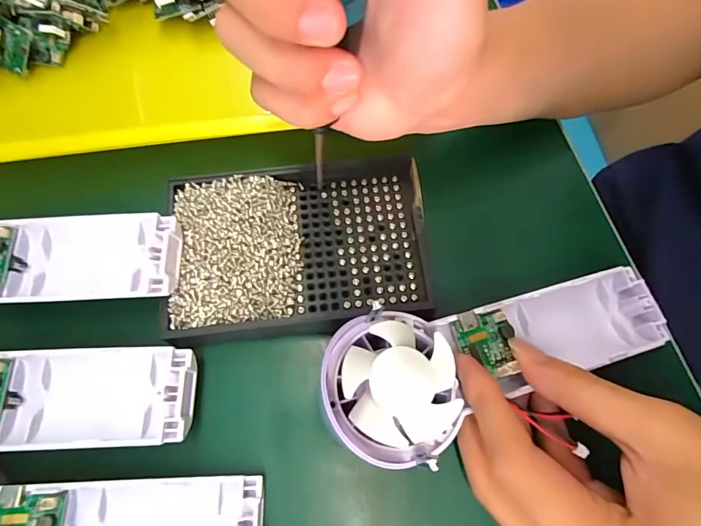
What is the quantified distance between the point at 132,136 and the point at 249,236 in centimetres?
9.4

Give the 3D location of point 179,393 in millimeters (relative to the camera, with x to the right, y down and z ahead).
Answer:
(-79, 60, 189)

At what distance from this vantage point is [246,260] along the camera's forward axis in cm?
21.2

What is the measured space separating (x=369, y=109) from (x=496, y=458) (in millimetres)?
149

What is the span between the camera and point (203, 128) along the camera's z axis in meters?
0.23

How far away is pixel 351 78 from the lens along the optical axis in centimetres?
14.9

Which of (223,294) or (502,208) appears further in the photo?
(502,208)

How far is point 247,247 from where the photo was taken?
0.21 metres

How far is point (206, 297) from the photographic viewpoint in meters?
0.20

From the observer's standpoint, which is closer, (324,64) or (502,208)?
(324,64)

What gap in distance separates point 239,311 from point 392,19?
14.3 centimetres

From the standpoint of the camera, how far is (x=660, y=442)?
14.3cm

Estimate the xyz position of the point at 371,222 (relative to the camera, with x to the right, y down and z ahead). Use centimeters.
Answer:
(1.1, -2.3, 22.8)

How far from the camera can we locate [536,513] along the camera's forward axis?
0.456ft

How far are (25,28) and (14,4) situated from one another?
13mm

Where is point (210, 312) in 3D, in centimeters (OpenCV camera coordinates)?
(-6.9, 2.4, 20.2)

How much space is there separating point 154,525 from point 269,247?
0.441 feet

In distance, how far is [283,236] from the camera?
0.22 m

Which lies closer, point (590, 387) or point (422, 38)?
point (422, 38)

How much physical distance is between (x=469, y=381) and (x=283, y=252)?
0.366 ft

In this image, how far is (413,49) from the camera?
147 mm

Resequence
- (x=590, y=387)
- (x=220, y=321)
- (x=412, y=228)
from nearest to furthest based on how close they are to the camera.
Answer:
(x=590, y=387)
(x=220, y=321)
(x=412, y=228)

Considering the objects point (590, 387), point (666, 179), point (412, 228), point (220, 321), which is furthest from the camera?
point (666, 179)
